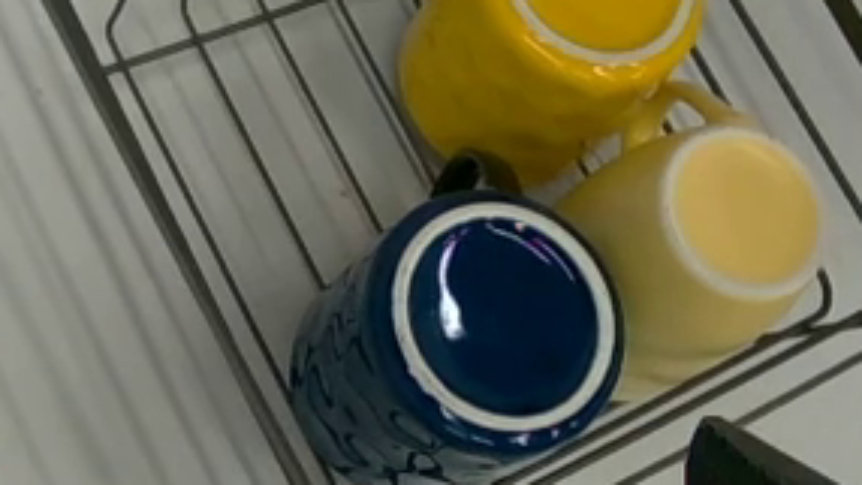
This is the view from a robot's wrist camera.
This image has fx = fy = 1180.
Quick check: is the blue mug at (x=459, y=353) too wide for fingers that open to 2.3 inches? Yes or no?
yes
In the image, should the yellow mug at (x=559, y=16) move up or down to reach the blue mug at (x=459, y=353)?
down
